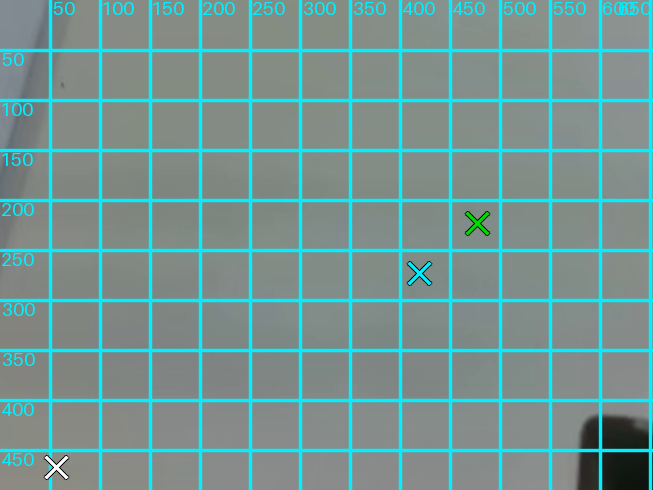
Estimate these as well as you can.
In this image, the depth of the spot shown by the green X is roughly 49.5 centimetres.
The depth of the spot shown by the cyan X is 48.3 centimetres.
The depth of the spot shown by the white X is 44.3 centimetres.
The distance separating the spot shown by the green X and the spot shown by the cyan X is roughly 3.5 centimetres.
